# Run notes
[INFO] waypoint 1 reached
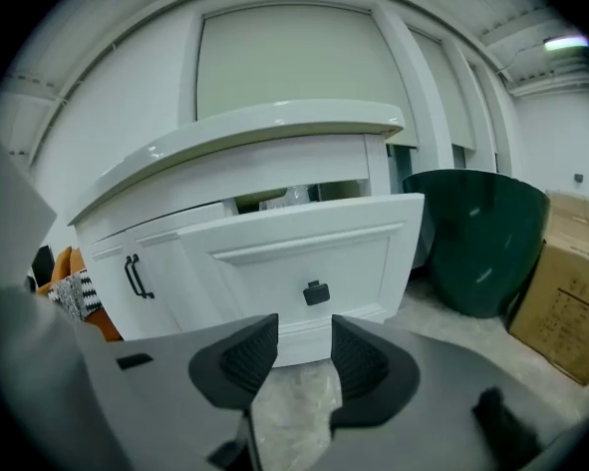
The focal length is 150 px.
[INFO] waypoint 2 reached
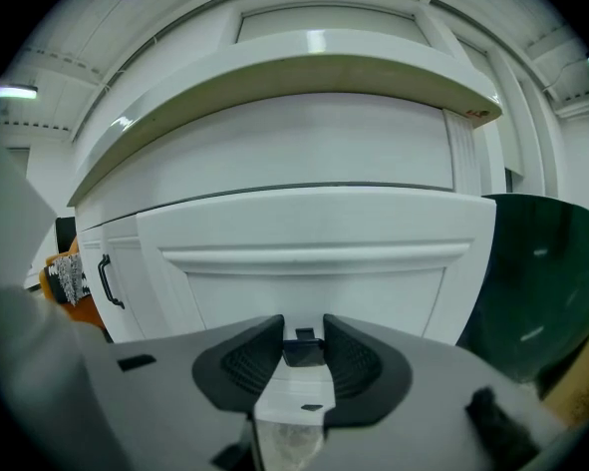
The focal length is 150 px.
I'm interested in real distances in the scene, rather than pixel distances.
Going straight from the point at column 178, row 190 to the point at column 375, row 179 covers 8 inches.
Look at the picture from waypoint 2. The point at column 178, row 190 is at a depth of 6 inches.
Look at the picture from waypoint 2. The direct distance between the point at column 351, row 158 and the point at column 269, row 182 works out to 3 inches.
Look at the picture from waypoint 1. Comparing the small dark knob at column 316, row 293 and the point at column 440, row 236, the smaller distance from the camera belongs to the small dark knob at column 316, row 293.
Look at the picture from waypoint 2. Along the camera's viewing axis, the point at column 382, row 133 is 4 inches out.
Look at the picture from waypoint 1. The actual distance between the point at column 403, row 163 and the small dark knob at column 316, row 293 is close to 57 inches.
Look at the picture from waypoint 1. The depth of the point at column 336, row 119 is 9 inches.
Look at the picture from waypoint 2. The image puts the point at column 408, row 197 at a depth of 4 inches.
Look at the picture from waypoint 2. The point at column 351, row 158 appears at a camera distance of 5 inches.
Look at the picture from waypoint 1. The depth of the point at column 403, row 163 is 42 inches.
